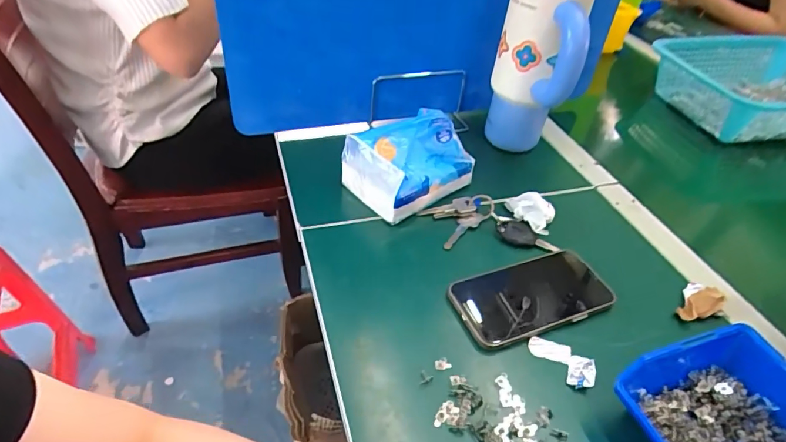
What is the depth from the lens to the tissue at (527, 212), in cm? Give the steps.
Edges: (505, 201), (548, 233)
Physical size parallel to the image plane ≈ 6.4 cm
Size in pixels = √((548 − 505)² + (233 − 201)²) = 54 px
Focal length ≈ 460 px
Depth = focal length × physical size / size in pixels = 460 × 6.4 / 54 = 54.5 cm
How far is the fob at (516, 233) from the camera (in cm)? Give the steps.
Edges: (496, 231), (537, 236)
Physical size parallel to the image plane ≈ 4.7 cm
Size in pixels = √((537 − 496)² + (236 − 231)²) = 41 px
Depth = focal length × physical size / size in pixels = 460 × 4.7 / 41 = 52.7 cm
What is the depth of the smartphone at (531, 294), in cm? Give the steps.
Edges: (462, 320), (597, 275)
Physical size parallel to the image plane ≈ 14.2 cm
Size in pixels = √((597 − 462)² + (320 − 275)²) = 142 px
Depth = focal length × physical size / size in pixels = 460 × 14.2 / 142 = 46.0 cm
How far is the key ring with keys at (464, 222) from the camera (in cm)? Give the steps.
Edges: (443, 245), (494, 205)
Physical size parallel to the image plane ≈ 7.6 cm
Size in pixels = √((494 − 443)² + (245 − 205)²) = 65 px
Depth = focal length × physical size / size in pixels = 460 × 7.6 / 65 = 53.8 cm
